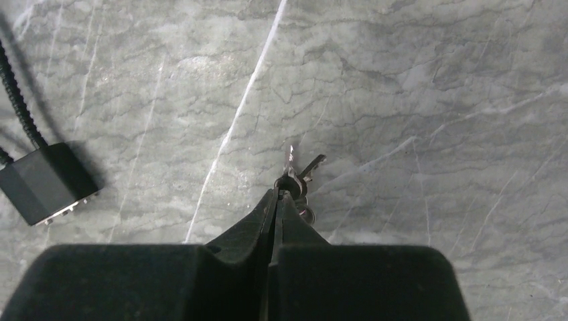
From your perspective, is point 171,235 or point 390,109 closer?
point 390,109

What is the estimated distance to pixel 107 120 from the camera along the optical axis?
0.149 metres

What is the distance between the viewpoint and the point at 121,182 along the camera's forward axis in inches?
6.24

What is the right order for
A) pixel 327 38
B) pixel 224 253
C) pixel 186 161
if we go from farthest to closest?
pixel 186 161
pixel 327 38
pixel 224 253

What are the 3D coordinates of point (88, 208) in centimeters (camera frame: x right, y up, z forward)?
(-11.5, -2.8, 16.4)

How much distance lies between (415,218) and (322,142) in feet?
0.218

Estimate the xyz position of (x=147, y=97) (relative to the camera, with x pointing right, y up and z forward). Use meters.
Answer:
(-0.071, 0.031, 0.144)

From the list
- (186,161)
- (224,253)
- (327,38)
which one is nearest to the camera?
(224,253)

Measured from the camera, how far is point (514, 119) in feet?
0.456

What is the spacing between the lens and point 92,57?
14.0 centimetres

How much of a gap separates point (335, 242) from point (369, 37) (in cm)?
10.7

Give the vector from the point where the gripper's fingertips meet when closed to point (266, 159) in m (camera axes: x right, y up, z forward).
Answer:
(-0.006, 0.019, 0.002)

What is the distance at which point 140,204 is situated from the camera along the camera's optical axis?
16.2cm

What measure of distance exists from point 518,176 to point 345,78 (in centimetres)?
10.3

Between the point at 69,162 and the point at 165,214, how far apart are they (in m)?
0.054

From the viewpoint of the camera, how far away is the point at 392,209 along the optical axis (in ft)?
0.510

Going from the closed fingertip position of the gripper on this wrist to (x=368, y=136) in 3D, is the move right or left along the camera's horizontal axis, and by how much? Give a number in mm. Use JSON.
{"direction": "right", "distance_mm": 45}

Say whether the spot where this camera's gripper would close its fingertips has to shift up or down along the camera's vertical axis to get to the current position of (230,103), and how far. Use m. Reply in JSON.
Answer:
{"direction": "up", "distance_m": 0.046}

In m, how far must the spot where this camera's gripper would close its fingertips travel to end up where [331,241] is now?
0.042

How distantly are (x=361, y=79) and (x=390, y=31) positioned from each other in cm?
2.4

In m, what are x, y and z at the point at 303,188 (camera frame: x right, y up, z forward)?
(0.008, -0.015, 0.152)

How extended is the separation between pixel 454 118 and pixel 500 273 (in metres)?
0.097

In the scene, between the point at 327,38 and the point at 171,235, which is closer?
the point at 327,38

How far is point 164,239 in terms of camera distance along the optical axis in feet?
0.550

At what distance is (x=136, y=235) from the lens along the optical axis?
0.550ft

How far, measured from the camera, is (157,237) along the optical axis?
0.168 metres

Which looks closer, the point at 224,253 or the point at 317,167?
the point at 224,253
